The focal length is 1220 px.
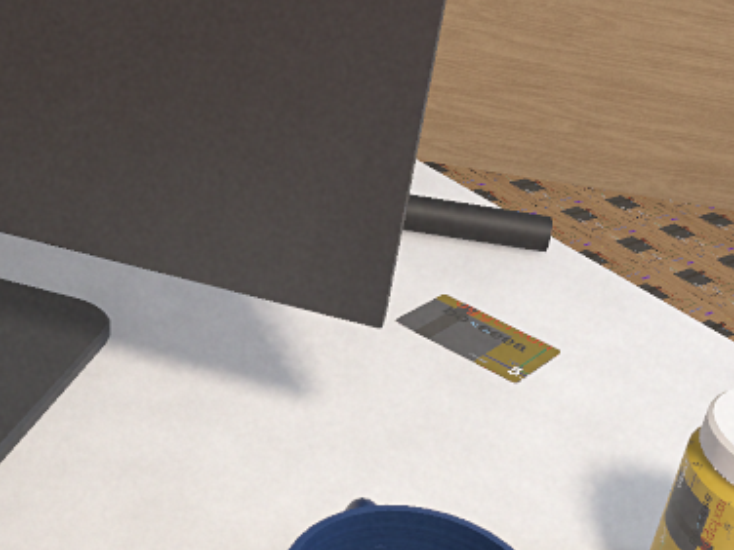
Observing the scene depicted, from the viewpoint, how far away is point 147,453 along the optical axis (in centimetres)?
56.8

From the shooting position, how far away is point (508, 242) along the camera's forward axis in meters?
0.820

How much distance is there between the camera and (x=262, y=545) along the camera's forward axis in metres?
0.524

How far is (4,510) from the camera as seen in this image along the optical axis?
51.9cm

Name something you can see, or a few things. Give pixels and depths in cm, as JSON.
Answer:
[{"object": "card", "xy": [479, 338], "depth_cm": 71.2}]

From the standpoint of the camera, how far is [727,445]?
46.3 cm

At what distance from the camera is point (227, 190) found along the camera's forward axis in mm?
517

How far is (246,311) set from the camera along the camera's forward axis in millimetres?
699
